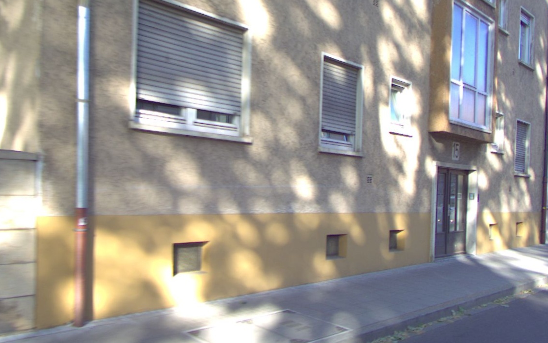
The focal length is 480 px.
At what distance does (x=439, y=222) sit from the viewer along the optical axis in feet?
41.4

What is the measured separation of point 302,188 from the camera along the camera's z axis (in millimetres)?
7328

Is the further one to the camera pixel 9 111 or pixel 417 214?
pixel 417 214

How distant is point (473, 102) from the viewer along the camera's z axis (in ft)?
37.8

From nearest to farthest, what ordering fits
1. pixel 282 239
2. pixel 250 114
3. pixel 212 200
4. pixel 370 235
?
pixel 212 200
pixel 250 114
pixel 282 239
pixel 370 235

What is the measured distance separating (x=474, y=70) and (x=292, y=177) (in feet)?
21.9

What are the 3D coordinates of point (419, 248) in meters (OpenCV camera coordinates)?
(2.85, 1.48, 10.02)

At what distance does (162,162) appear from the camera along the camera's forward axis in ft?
17.9

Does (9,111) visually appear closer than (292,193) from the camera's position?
Yes

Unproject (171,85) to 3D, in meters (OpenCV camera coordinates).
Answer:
(-1.22, -0.98, 5.68)

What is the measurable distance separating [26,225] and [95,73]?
5.42 ft

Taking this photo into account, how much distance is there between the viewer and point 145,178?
5272 millimetres

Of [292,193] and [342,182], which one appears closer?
[292,193]

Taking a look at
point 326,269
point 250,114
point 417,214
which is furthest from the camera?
point 417,214

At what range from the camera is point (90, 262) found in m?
4.77

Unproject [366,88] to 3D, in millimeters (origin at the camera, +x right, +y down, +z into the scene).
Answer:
(1551, -1350, 8604)

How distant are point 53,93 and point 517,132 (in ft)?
42.0

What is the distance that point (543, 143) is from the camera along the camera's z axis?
51.1 ft

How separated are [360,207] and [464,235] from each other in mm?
4682

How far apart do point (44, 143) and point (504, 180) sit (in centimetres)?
1206

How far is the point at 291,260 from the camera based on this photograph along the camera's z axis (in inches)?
280

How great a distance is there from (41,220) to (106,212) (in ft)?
2.34

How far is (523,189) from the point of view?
47.3 feet
